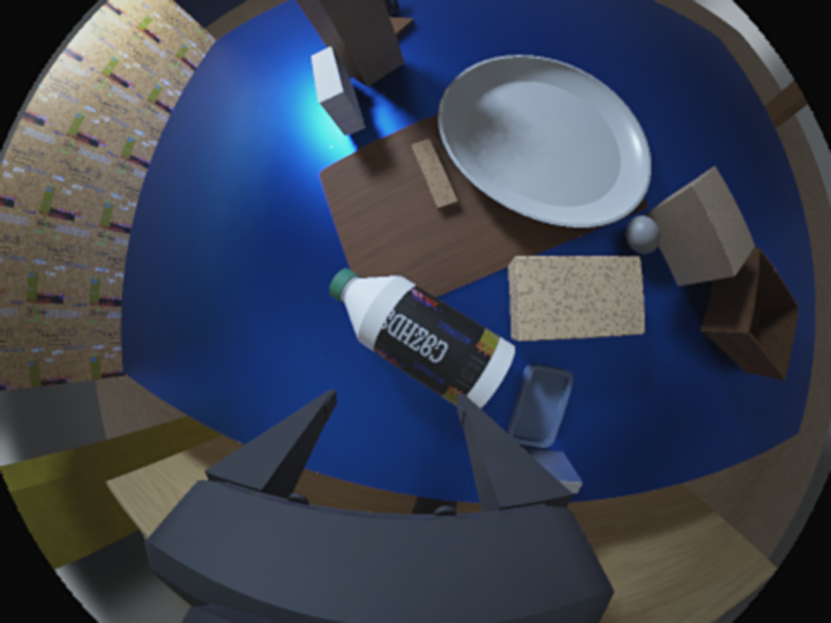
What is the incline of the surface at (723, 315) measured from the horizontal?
90 deg
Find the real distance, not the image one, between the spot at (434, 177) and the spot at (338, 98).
14 centimetres
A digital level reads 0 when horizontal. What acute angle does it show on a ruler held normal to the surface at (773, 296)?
0 deg
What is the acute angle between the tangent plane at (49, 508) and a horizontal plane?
90 deg
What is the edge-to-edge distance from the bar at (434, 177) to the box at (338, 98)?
8 centimetres
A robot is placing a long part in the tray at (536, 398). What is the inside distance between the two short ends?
7 centimetres
